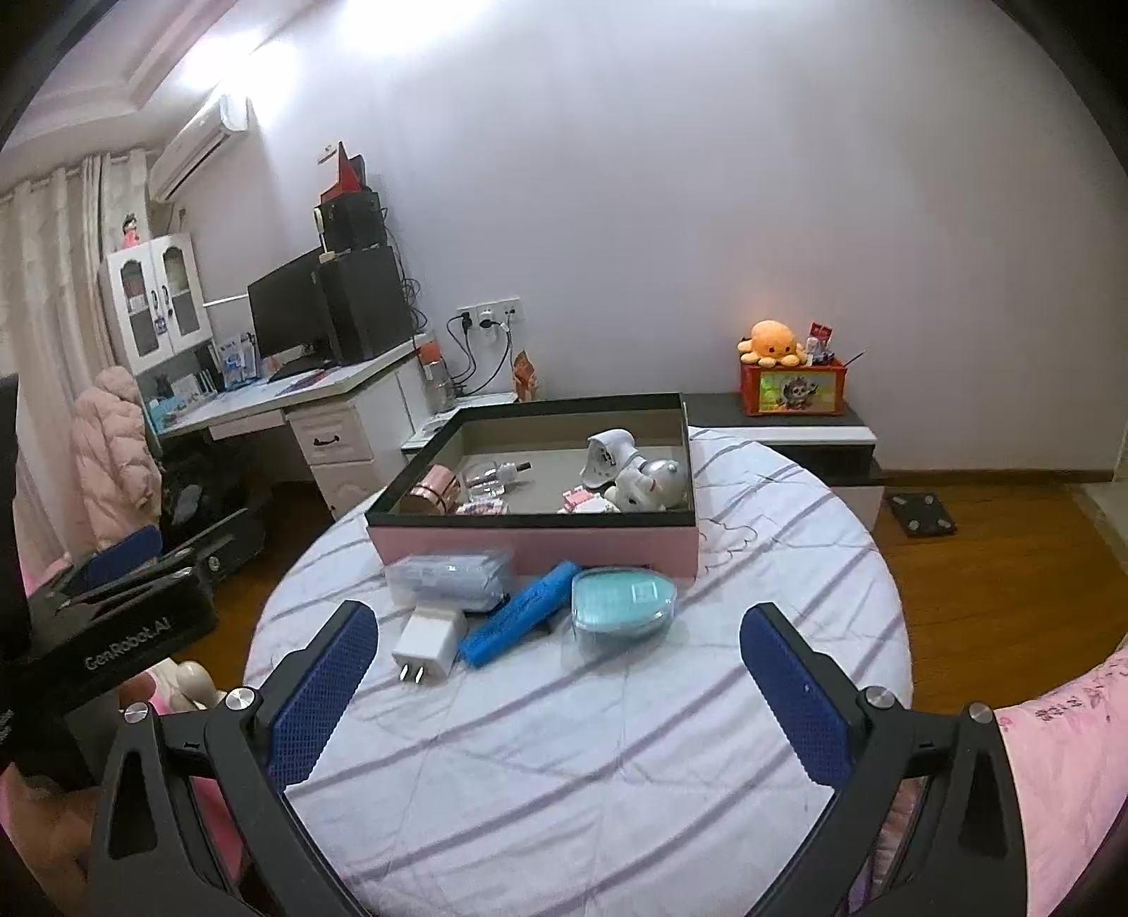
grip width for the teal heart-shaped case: 6.9 centimeters
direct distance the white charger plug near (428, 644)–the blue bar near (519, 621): 6.5 centimeters
